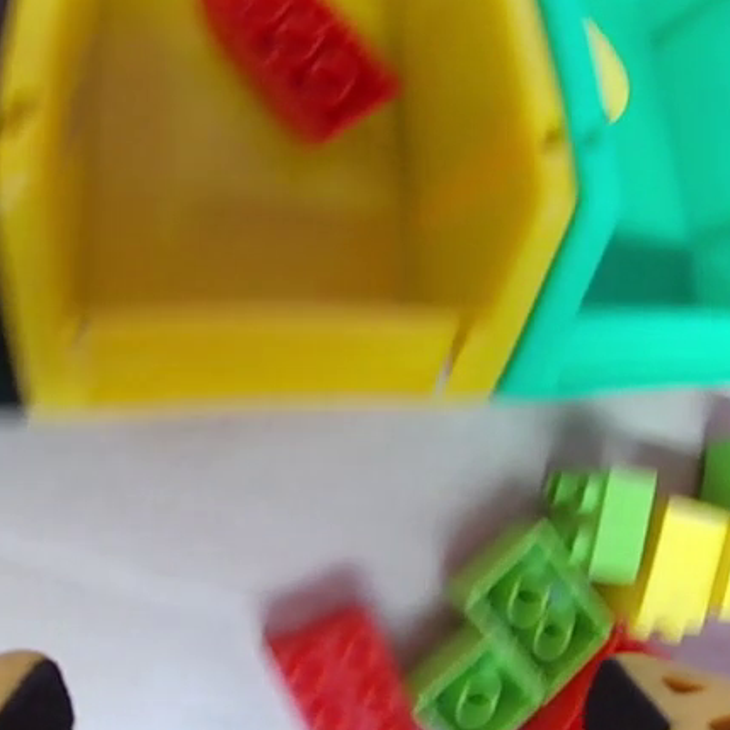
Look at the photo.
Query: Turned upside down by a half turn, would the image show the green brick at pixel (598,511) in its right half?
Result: no
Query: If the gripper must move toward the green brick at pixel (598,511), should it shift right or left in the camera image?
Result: right
